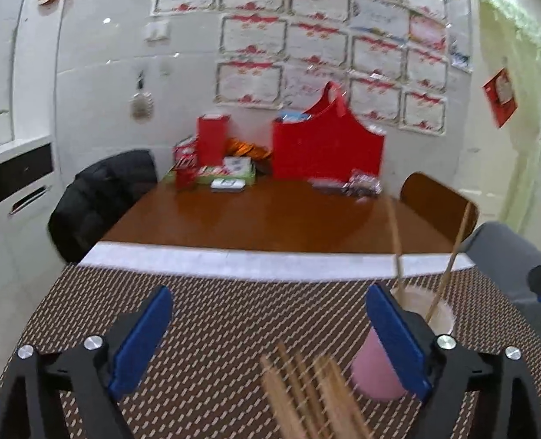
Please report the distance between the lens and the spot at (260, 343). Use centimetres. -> 31.0 centimetres
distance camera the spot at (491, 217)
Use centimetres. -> 146.3 centimetres
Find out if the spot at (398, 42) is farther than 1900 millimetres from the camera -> no
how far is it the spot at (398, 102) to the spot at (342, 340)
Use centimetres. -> 109.3 centimetres
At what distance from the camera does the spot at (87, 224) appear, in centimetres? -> 53.2 centimetres
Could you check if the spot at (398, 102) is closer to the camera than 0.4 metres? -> no
